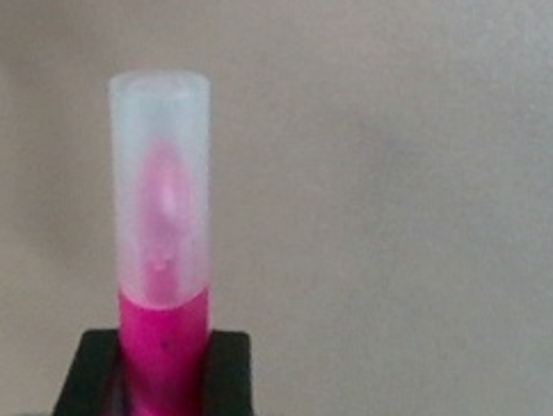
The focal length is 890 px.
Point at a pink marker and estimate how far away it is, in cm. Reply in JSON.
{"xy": [158, 106], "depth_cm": 13.4}
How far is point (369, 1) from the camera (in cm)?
23.2
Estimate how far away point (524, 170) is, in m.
0.25
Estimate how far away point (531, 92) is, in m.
0.24
